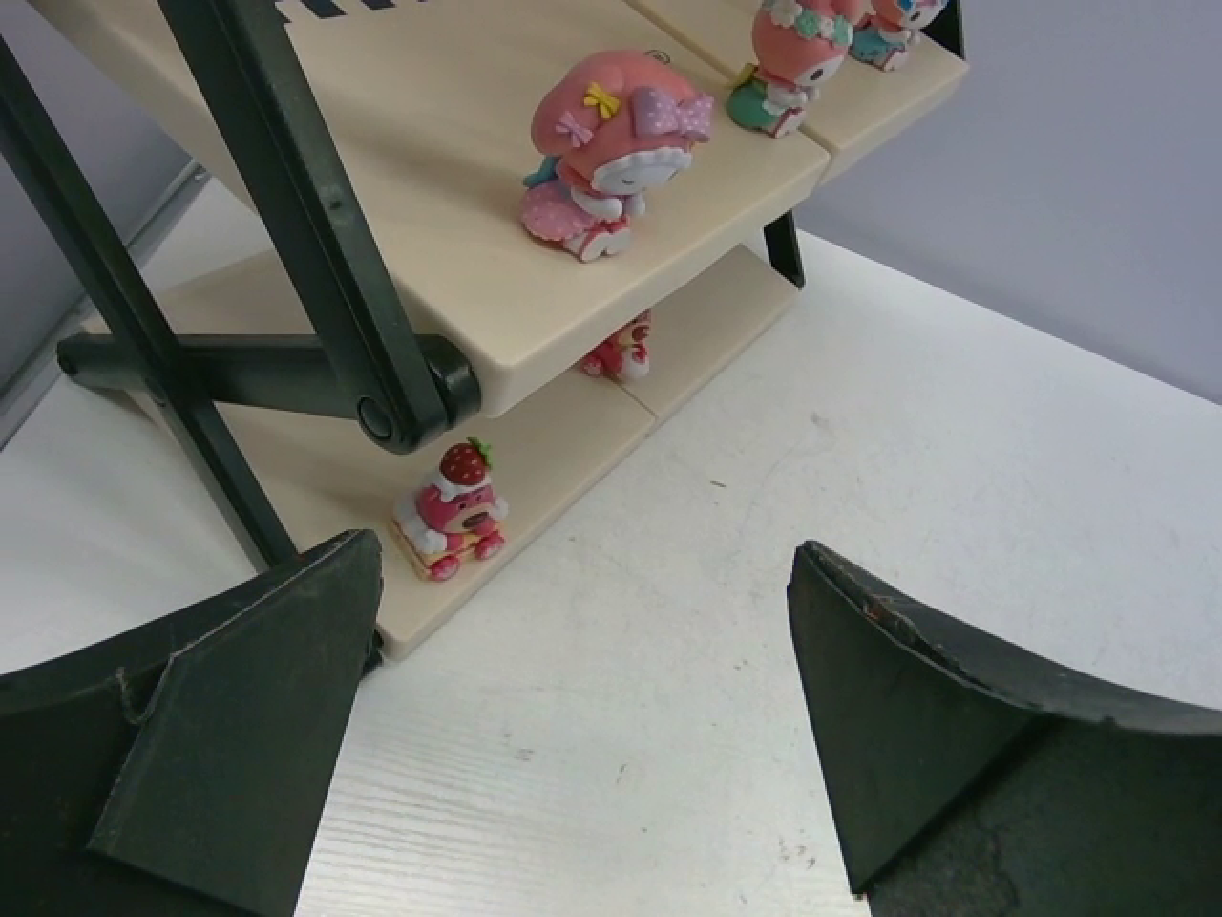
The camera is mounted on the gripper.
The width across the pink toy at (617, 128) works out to 1.3 inches.
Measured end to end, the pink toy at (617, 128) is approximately 2.2 inches.
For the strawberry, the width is 0.9 inches.
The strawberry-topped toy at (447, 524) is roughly 2.1 inches across.
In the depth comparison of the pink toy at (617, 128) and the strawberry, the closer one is the pink toy.
